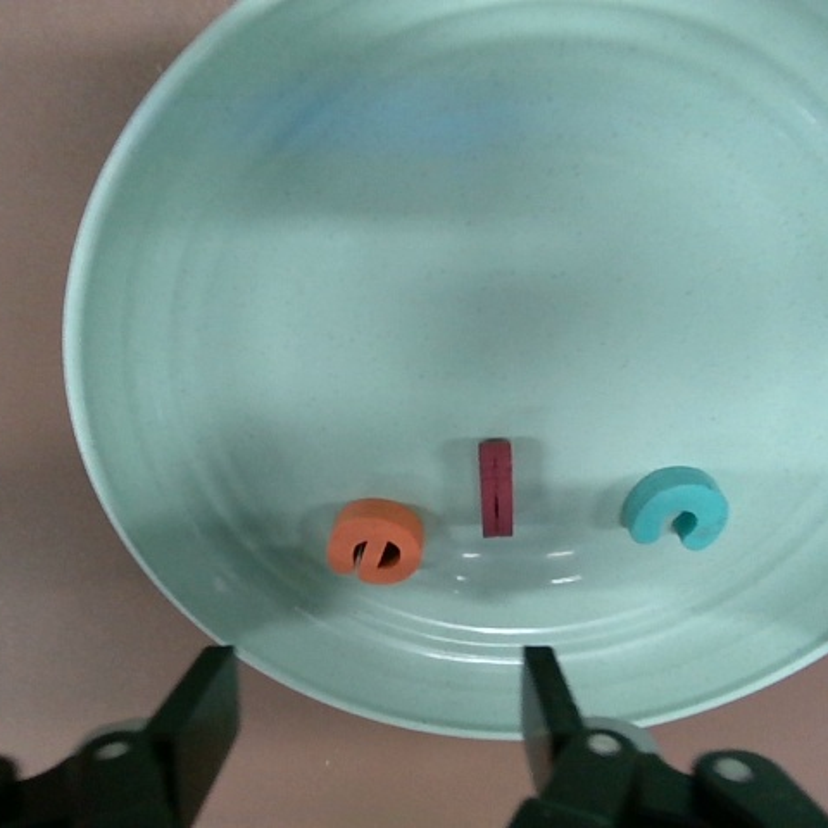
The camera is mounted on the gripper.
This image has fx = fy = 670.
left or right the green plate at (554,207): right
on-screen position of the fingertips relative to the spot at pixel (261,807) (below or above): above
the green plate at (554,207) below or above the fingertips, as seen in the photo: above
